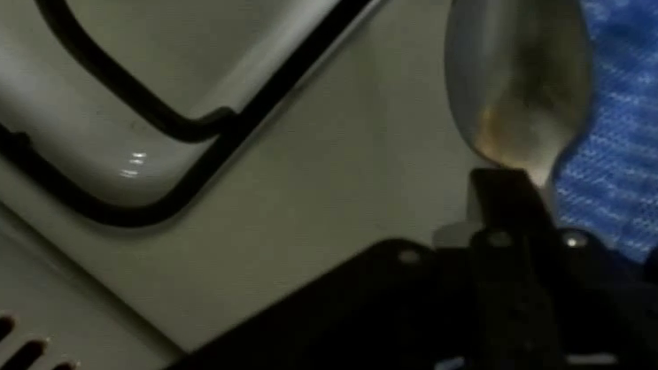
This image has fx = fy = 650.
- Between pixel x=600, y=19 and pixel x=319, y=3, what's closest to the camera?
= pixel x=600, y=19
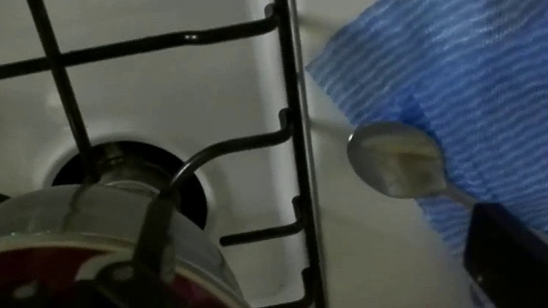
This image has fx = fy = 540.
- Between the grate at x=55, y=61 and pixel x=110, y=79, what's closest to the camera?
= grate at x=55, y=61
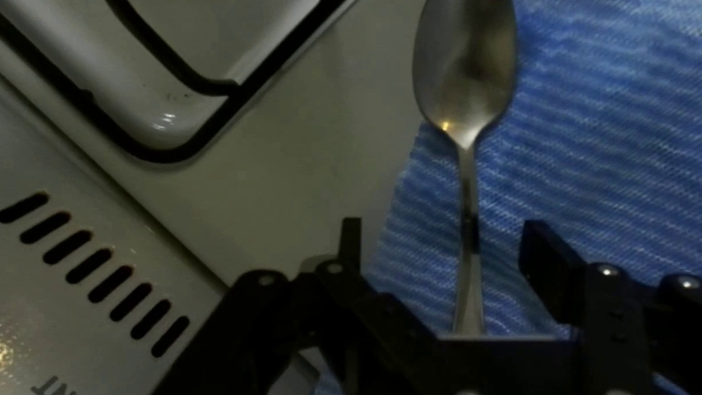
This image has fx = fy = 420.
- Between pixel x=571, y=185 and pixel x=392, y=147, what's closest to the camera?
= pixel x=571, y=185
